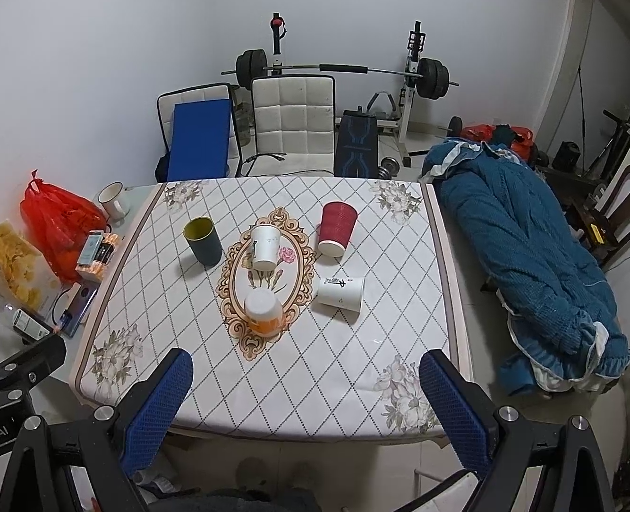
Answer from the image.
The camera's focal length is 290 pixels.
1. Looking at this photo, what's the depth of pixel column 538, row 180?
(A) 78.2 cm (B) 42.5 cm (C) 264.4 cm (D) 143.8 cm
D
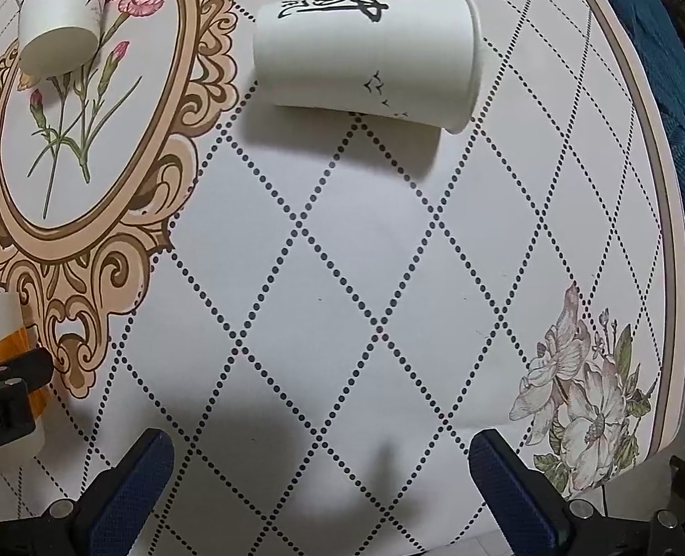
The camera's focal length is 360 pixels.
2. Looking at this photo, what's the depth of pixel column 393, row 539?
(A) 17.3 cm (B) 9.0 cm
A
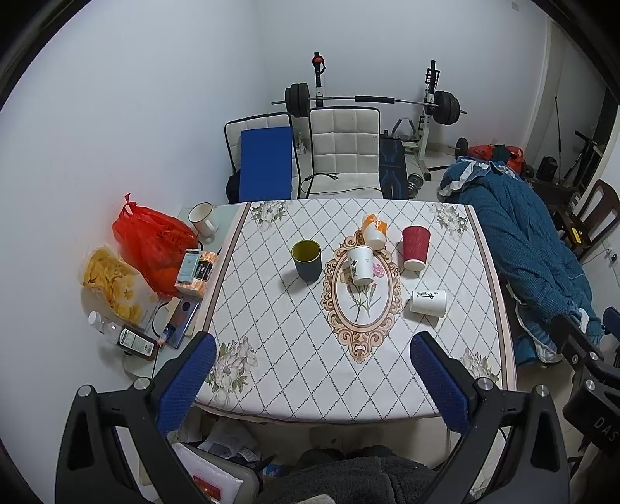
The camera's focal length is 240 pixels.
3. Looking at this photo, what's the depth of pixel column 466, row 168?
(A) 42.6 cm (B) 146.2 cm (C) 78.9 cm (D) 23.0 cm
B
